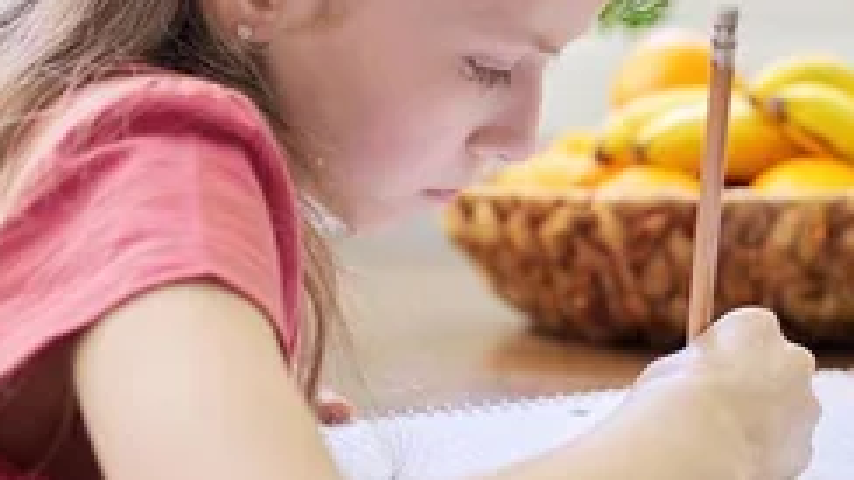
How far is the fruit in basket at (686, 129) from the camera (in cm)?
120.8
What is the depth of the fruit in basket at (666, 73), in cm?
133.1
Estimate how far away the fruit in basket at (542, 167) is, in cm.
123.3
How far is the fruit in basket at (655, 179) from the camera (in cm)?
117.3
